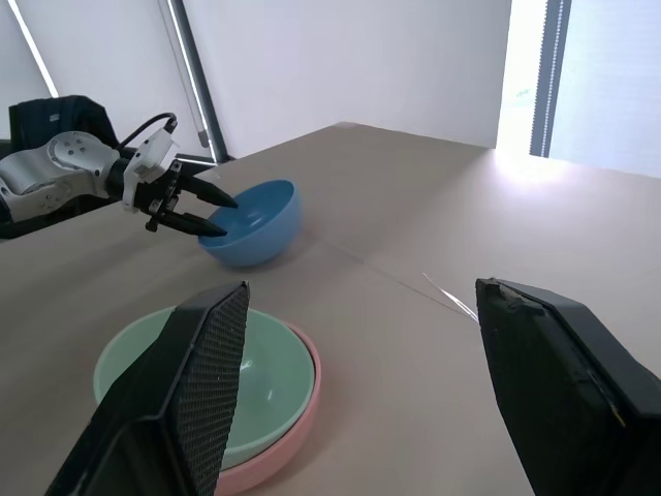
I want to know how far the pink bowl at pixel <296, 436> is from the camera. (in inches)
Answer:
10 inches
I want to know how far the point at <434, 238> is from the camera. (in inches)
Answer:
20 inches
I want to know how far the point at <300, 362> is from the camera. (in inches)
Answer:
11 inches
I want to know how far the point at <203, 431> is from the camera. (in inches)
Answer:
3 inches
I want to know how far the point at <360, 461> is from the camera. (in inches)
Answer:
11 inches
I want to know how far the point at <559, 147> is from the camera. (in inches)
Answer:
33 inches
